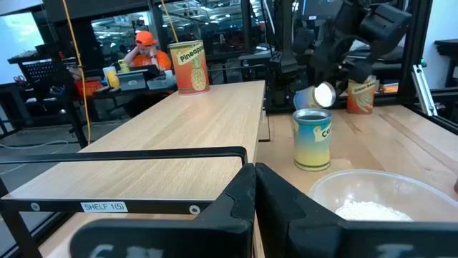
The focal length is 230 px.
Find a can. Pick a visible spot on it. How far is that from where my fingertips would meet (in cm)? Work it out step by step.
Where the fingertips would meet: pixel (252, 171), depth: about 11.0 cm
Can: pixel (187, 51), depth: about 43.5 cm
Forward = object depth - fingertip depth = 43.5 - 11.0 = 32.5 cm
Right of the fingertips: about -9.3 cm
Down from the fingertips: about -16.9 cm
Straight-line distance = sqrt(forward^2 + right^2 + down^2) = sqrt(32.5^2 + (-9.3)^2 + (-16.9)^2) = 37.8 cm
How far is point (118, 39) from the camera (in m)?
3.33
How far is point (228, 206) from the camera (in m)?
0.07
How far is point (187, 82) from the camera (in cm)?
46.2
